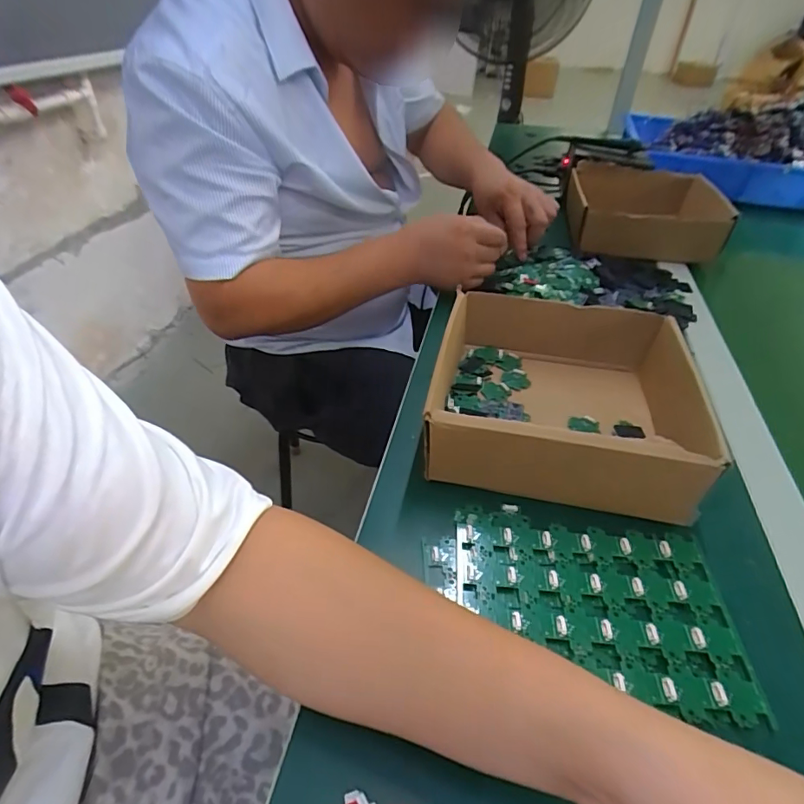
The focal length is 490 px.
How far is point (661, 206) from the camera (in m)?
0.742
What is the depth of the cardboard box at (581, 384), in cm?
43.7
